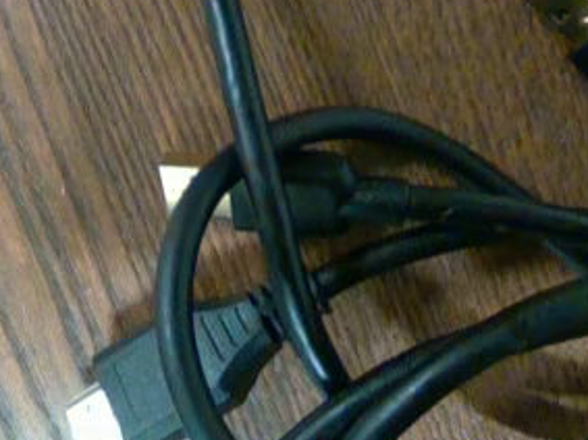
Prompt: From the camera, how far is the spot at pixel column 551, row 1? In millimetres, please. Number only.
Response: 129

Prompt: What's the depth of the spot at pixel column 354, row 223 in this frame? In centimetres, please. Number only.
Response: 12.3

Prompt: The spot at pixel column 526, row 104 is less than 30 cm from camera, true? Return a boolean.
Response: true

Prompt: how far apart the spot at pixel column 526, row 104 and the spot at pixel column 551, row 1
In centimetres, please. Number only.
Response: 1.8

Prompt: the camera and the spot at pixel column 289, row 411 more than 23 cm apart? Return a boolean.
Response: false

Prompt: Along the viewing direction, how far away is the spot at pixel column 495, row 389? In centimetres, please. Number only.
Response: 13.9

